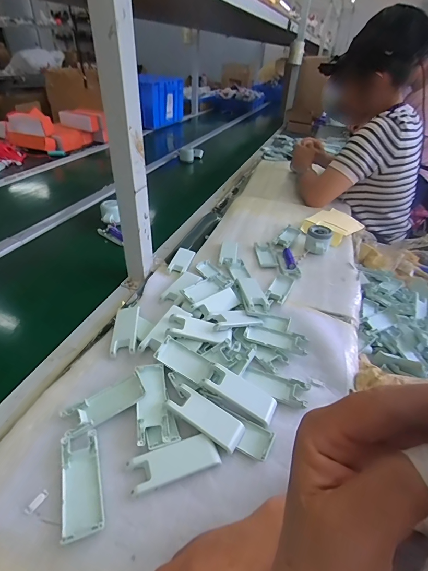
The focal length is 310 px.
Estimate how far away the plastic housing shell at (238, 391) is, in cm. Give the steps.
Opposite edges: (201, 379), (270, 424)
True size ≈ 10.9 cm
Apparent size = √((270 - 201)² + (424 - 379)²) = 82 px
Depth = focal length · true size / apparent size = 310 · 10.9 / 82 = 41.2 cm
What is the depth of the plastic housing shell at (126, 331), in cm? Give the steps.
Opposite edges: (120, 309), (115, 355)
True size ≈ 7.7 cm
Apparent size = √((120 - 115)² + (355 - 309)²) = 46 px
Depth = focal length · true size / apparent size = 310 · 7.7 / 46 = 51.9 cm
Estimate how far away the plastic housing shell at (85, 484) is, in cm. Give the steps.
Opposite edges: (82, 426), (82, 538)
True size ≈ 12.2 cm
Apparent size = 538 - 426 = 112 px
Depth = focal length · true size / apparent size = 310 · 12.2 / 112 = 33.8 cm
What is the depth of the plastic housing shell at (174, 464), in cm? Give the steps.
Opposite edges: (132, 490), (220, 456)
True size ≈ 10.8 cm
Apparent size = √((220 - 132)² + (490 - 456)²) = 94 px
Depth = focal length · true size / apparent size = 310 · 10.8 / 94 = 35.6 cm
